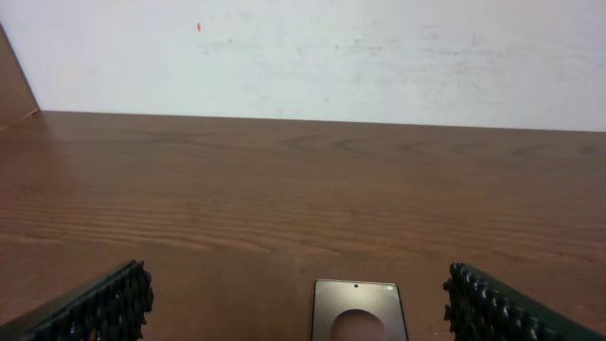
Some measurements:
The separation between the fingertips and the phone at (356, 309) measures 7.5 inches.
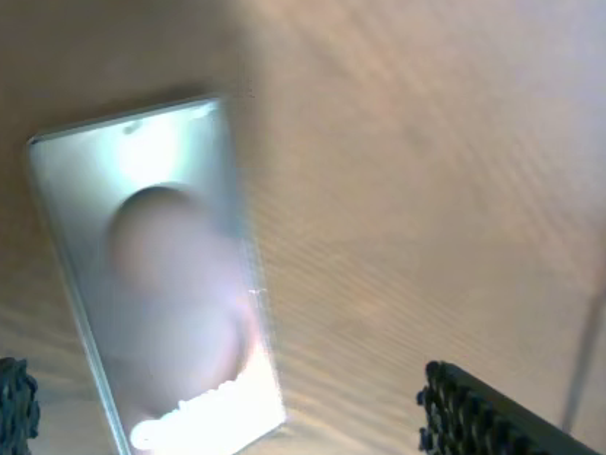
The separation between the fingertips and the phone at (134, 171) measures 4.3 inches.
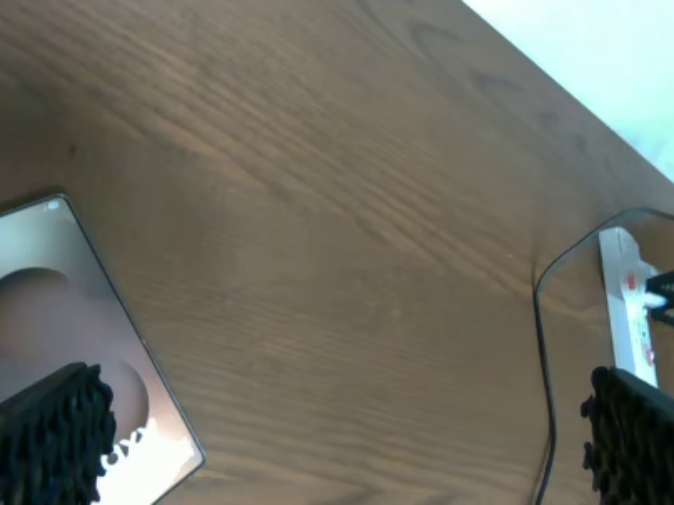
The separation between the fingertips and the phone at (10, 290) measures 9.0 inches.
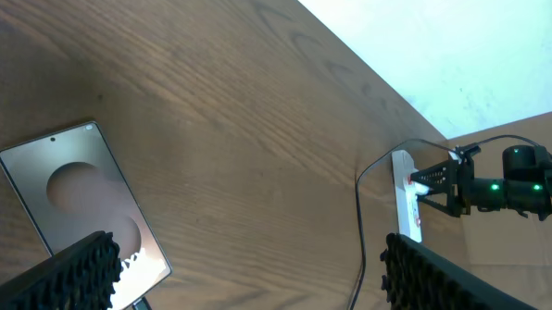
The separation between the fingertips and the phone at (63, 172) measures 8.9 inches.
